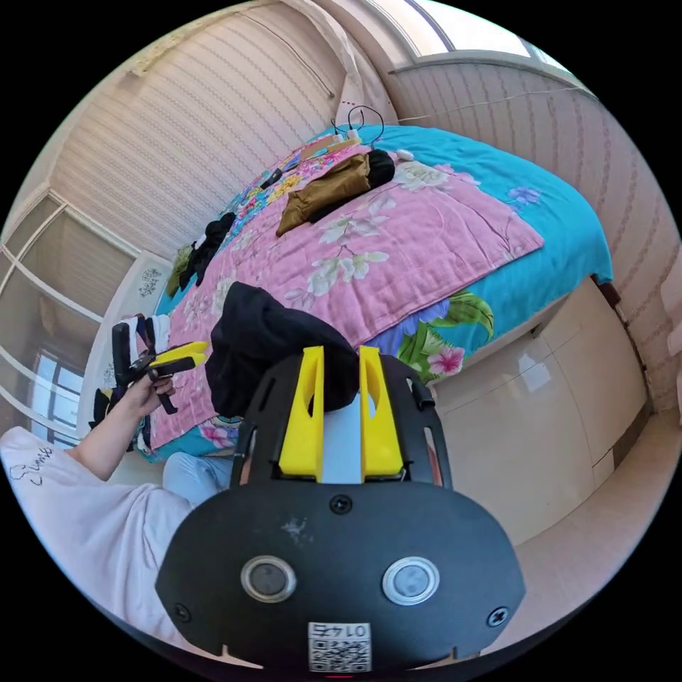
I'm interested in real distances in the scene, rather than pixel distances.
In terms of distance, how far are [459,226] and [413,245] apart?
8.3 centimetres

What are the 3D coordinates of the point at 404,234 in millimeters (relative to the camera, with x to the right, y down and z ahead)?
(103, -190, 292)

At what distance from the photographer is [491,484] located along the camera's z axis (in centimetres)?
48.2

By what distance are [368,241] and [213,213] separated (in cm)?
194.7

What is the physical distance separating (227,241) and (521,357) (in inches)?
54.87

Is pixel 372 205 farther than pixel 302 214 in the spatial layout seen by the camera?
No

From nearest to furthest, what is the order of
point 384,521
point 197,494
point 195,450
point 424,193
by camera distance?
point 384,521, point 424,193, point 197,494, point 195,450

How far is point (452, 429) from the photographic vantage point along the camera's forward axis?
2.032ft

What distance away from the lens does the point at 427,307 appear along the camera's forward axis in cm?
24.5

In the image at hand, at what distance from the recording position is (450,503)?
0.041 m

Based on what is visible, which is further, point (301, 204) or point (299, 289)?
point (301, 204)

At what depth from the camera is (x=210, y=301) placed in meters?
0.638

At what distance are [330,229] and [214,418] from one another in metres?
0.523

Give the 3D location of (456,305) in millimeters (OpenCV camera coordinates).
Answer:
(149, -56, 234)

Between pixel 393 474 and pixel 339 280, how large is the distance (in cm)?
31.0

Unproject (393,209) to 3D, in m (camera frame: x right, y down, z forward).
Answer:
(0.100, -0.269, 0.327)

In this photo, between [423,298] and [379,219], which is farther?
[379,219]

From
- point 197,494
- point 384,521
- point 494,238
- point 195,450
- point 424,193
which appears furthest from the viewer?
point 195,450

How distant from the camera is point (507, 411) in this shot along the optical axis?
0.540m

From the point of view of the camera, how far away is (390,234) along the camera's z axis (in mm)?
308

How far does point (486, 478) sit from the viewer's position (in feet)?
1.639

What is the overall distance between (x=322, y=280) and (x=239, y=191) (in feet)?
5.956

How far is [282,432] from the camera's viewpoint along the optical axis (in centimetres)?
6.9
